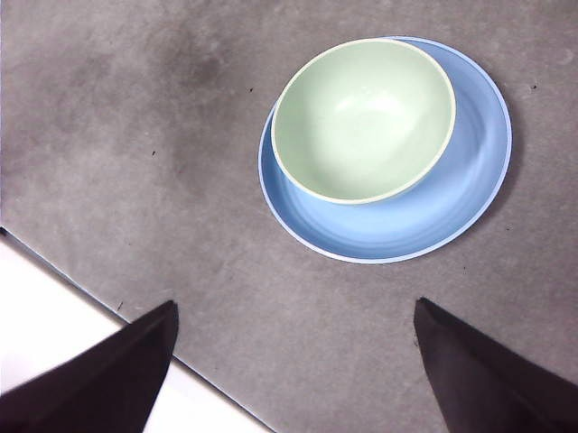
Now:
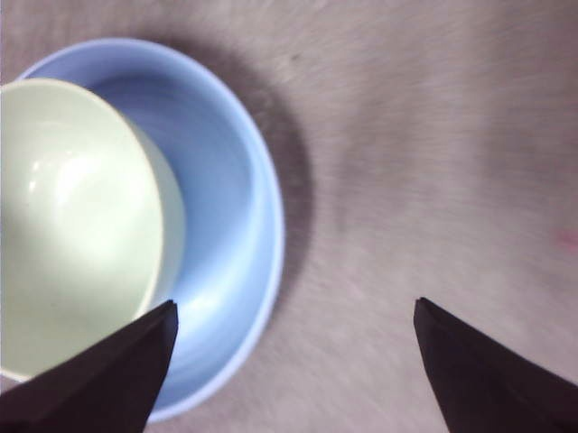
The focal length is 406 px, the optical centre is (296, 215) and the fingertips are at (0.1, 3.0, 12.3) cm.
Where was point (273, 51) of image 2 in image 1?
[519, 80]
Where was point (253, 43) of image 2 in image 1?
[508, 71]
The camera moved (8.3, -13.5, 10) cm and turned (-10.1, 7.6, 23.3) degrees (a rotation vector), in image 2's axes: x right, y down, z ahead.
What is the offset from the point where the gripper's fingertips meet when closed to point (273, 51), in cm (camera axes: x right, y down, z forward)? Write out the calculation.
Match in image 1: (519, 80)
Lens distortion: small
Without the rotation = (519, 80) rotated by (10.1, -7.6, -23.3) degrees = (385, -66)
Parallax in y = -66 - 51 = -117 px
Pixels from centre = -66 - 215 = -281 px
Depth = (focal length × move down - pixels from centre × move ahead) / parallax = (406 × (-13.5) - (-281) × 10) / (-117) = (-5481 - (-2810)) / (-117) = -2671 / (-117) = 22.8 cm
Right of the camera = (x - centre x) × depth / focal length = (273 - 296) × 22.8 / 406 = -1.3 cm
Down from the camera = (y - centre y) × depth / focal length = (51 - 215) × 22.8 / 406 = -9.2 cm
From the fingertips = (right, down, depth) - fingertips = (-1.3, -9.2, 22.8) - (0.1, 3.0, 12.3) = (-1.4, -12.2, 10.5) cm
Would closing now pinch that exact spot? no
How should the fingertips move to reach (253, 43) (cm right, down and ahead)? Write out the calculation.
Match in image 1: (508, 71)
Lens distortion: small
Without the rotation = (508, 71) rotated by (10.1, -7.6, -23.3) degrees = (371, -72)
Parallax in x = 371 - 253 = 118 px
Pixels from centre = 371 - 296 = 75 px
Depth = (focal length × move right - pixels from centre × move ahead) / parallax = (406 × 8.3 - 75 × 10) / 118 = (3369.8 - 750) / 118 = 2619.8 / 118 = 22.2 cm
Right of the camera = (x - centre x) × depth / focal length = (253 - 296) × 22.2 / 406 = -2.4 cm
Down from the camera = (y - centre y) × depth / focal length = (43 - 215) × 22.2 / 406 = -9.4 cm
From the fingertips = (right, down, depth) - fingertips = (-2.4, -9.4, 22.2) - (0.1, 3.0, 12.3) = (-2.5, -12.4, 9.9) cm
Would closing now pinch that exact spot? no
